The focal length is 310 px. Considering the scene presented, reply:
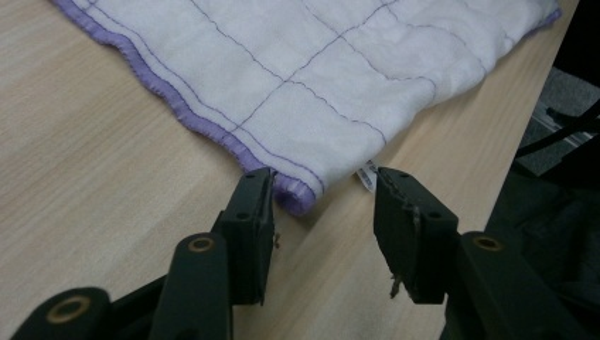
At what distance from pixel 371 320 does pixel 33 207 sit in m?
0.123

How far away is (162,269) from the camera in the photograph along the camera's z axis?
10.3 centimetres

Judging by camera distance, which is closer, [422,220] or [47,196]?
[422,220]

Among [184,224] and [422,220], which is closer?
[422,220]

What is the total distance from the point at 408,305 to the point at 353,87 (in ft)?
0.330

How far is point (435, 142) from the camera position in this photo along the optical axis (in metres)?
0.153

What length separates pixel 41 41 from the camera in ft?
0.415

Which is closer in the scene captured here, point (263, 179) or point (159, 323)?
point (159, 323)

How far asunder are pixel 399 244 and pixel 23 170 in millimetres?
125

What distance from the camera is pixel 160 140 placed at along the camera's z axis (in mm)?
121

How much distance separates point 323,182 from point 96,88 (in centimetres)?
9.9

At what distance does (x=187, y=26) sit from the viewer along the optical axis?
146 millimetres

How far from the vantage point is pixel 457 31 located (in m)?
0.180

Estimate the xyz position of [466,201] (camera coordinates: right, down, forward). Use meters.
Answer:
(0.078, 0.015, 0.144)

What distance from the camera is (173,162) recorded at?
0.119 metres

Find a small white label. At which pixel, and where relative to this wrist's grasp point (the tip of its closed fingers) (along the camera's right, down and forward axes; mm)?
(367, 173), offset (19, -6, 20)

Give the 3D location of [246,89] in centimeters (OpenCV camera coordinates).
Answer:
(-2.4, -3.6, 13.9)

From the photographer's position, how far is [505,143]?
0.165 metres
